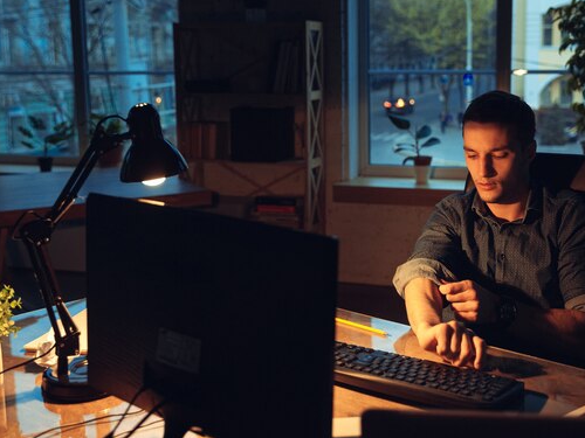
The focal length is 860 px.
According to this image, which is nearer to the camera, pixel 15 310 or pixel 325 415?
pixel 325 415

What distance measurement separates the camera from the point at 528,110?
2080 mm

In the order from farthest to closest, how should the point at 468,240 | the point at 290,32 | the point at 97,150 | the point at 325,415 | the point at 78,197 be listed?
1. the point at 290,32
2. the point at 78,197
3. the point at 468,240
4. the point at 97,150
5. the point at 325,415

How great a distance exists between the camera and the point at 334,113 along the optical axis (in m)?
4.79

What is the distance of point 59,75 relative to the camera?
5574 millimetres

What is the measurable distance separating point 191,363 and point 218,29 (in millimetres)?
3865

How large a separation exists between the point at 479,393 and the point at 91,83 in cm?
445

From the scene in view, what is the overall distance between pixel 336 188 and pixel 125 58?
167cm

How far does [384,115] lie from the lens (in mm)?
4963

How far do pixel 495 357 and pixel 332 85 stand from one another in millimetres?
3130

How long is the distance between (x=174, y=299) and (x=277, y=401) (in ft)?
0.78

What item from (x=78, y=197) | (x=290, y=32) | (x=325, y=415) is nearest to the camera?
(x=325, y=415)

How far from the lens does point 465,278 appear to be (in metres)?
2.15

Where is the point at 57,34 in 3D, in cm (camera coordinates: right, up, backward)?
(-151, 119, -553)

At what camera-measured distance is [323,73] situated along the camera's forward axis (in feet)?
15.6

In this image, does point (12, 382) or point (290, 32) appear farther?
point (290, 32)

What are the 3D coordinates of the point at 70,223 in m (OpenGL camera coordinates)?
(-1.36, -0.03, -5.28)

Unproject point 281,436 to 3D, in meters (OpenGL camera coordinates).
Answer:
(-0.02, -0.30, -1.17)

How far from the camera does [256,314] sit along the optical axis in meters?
1.18

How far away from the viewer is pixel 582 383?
5.54ft

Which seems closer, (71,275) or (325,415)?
(325,415)

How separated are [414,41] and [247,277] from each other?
3.84m

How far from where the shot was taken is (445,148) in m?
4.84
